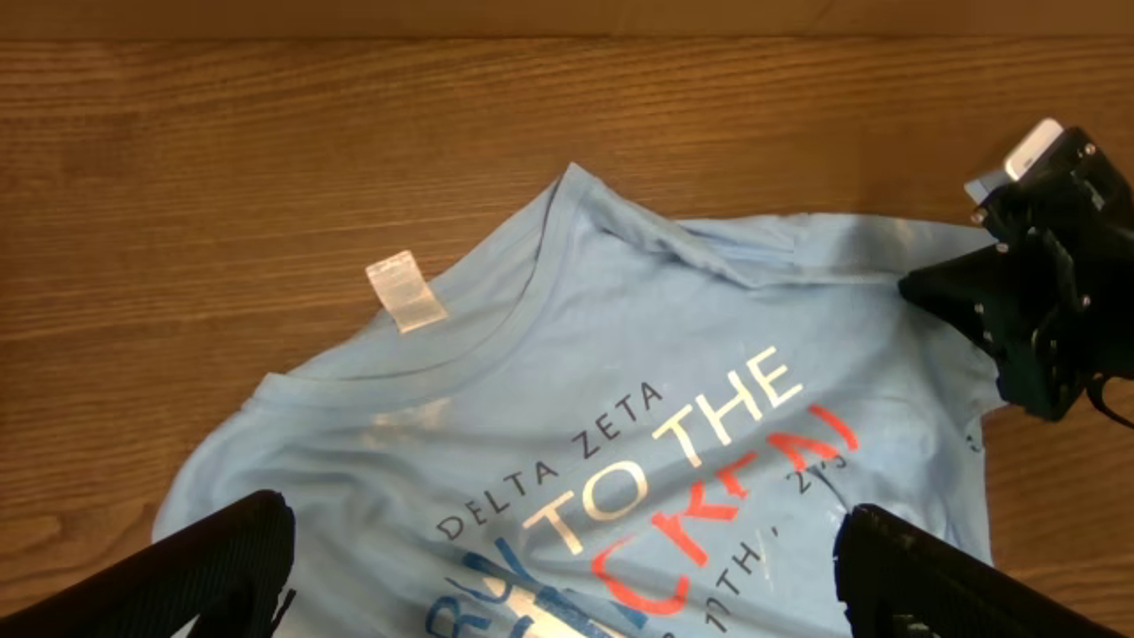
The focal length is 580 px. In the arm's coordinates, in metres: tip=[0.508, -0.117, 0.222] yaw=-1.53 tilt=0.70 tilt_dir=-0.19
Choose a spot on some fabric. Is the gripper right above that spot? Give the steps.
Fabric: pixel (576, 463)
Where the gripper would land: (485, 473)
Gap right in the image ~ 0.050 m
Gap up in the image ~ 0.006 m
Image right, in the arm's axes = (cos(yaw), sin(yaw)) = (cos(-1.53), sin(-1.53)) = (0.041, -0.999)
Image up, in the arm's axes = (-sin(yaw), cos(yaw)) = (0.999, 0.041)
Move = gap right * image right + gap up * image up = 0.050 * (0.041, -0.999) + 0.006 * (0.999, 0.041) = (0.008, -0.050) m
Target = tip + move = (0.508, -0.117) + (0.008, -0.050) = (0.516, -0.167) m
Distance to move = sqrt(0.008**2 + (-0.050)**2) = 0.051 m
Lined up (within 0.02 m)? 0.051 >= 0.02, so no
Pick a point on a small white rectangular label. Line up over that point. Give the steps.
Small white rectangular label: pixel (399, 284)
Where the gripper would land: (485, 473)
Gap right in the image ~ -0.052 m
Gap up in the image ~ 0.103 m
Image right, in the arm's axes = (cos(yaw), sin(yaw)) = (cos(-1.53), sin(-1.53)) = (0.041, -0.999)
Image up, in the arm's axes = (-sin(yaw), cos(yaw)) = (0.999, 0.041)
Move = gap right * image right + gap up * image up = -0.052 * (0.041, -0.999) + 0.103 * (0.999, 0.041) = (0.101, 0.056) m
Target = tip + move = (0.508, -0.117) + (0.101, 0.056) = (0.609, -0.061) m
Distance to move = sqrt(0.101**2 + 0.056**2) = 0.115 m
Lined up before moving (within 0.02 m)? 0.115 >= 0.02, so no
